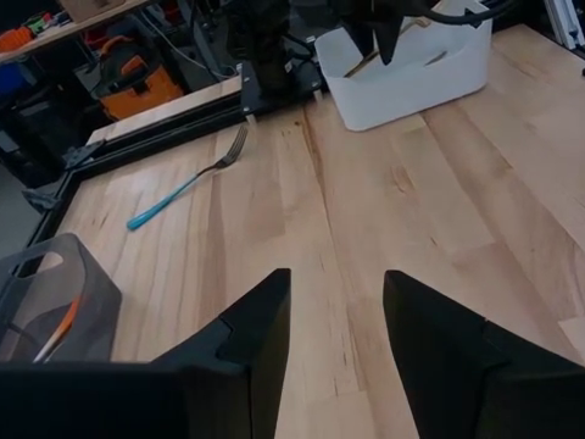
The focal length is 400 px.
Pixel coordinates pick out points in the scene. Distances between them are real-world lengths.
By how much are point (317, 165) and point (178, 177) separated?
0.21 metres

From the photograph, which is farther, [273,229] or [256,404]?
[273,229]

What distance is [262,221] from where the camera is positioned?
0.44 m

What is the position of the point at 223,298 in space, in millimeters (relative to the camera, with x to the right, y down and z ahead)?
(-65, 75, 380)

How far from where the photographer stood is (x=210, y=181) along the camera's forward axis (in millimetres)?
533

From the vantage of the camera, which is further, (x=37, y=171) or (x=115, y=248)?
(x=37, y=171)

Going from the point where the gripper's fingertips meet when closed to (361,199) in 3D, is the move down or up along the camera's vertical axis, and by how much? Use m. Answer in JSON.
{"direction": "up", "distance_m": 0.041}

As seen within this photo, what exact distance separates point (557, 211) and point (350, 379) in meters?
0.22

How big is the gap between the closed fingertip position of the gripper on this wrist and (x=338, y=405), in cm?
19.8

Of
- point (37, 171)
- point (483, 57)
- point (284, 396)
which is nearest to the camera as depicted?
point (284, 396)

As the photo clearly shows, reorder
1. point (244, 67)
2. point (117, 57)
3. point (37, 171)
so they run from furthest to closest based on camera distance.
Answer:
point (37, 171) → point (117, 57) → point (244, 67)

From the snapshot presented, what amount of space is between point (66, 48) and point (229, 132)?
10.816 feet

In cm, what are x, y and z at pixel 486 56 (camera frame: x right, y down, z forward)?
(21.9, -18.4, 43.5)

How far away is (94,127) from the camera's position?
2766mm

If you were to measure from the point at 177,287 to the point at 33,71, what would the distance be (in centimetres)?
311.6

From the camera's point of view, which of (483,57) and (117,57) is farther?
(117,57)

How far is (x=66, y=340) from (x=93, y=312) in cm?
3.8

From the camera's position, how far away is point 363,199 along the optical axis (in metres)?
0.41

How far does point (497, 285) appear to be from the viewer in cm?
29.3

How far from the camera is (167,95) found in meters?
2.54

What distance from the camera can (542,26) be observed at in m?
0.51

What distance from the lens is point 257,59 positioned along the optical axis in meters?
0.55

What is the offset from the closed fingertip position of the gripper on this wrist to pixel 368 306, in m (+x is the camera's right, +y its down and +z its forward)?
(0.048, 0.051, 0.211)

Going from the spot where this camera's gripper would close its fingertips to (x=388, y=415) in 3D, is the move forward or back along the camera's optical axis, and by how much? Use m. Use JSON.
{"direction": "forward", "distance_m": 0.148}

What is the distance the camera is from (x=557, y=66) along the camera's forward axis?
1.486 feet

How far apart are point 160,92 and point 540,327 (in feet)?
8.55

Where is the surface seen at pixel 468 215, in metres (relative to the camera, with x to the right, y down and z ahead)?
(0.159, -0.004, 0.348)
